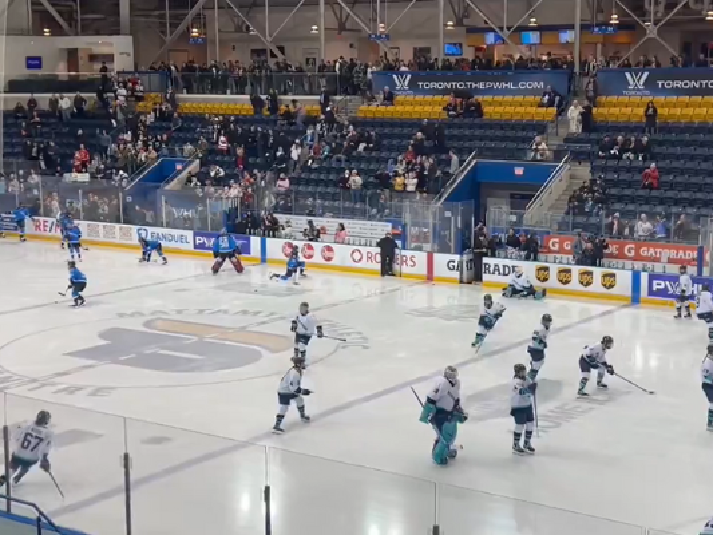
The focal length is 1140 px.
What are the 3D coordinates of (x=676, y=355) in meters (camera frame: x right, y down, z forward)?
(5.16, 1.42, 18.37)

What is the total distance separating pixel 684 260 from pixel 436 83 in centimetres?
1320

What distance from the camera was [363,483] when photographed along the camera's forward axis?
8.13 meters

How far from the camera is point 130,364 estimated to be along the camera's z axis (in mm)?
17705

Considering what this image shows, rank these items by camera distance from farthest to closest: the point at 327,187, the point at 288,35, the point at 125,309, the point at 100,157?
the point at 288,35 → the point at 100,157 → the point at 327,187 → the point at 125,309

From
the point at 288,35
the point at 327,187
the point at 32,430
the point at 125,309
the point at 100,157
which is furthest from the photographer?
the point at 288,35

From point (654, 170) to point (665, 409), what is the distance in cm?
1326

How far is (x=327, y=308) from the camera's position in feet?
74.2

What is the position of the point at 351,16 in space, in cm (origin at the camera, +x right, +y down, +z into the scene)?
(-20, -948, 4313)

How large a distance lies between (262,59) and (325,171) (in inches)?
412

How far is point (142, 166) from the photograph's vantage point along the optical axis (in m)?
35.9

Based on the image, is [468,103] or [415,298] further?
[468,103]

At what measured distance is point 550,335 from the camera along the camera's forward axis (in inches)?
788

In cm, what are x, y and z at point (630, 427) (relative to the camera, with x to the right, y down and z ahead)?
(340, 198, 1410)

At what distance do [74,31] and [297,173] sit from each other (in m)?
18.3

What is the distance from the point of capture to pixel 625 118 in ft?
101

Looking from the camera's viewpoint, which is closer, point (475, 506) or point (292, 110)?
point (475, 506)

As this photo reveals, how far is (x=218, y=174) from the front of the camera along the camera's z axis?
33.2 metres

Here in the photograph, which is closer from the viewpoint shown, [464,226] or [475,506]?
[475,506]

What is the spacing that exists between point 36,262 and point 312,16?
19.4 meters

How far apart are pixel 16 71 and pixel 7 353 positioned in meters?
26.8

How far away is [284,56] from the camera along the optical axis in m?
43.4

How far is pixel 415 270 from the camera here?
1041 inches
